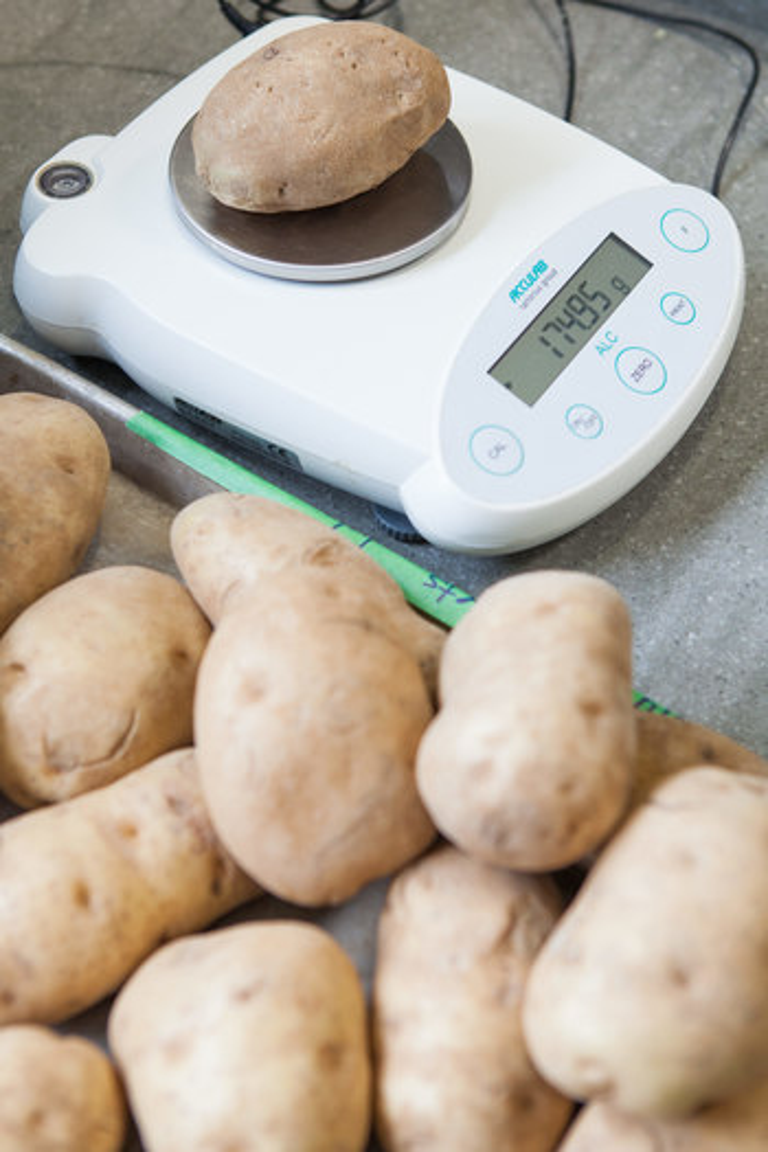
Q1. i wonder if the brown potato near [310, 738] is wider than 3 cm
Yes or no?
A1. Yes.

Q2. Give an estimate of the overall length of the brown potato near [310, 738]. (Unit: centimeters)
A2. I'd guess 9.2 cm.

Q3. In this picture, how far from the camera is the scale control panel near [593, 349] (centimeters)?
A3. Approximately 70.7 cm.

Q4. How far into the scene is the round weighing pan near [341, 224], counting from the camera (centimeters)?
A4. The depth is 71.2 cm.

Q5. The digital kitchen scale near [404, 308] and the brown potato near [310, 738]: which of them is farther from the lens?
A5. The digital kitchen scale.

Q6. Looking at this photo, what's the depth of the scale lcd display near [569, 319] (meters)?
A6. About 0.712 m.

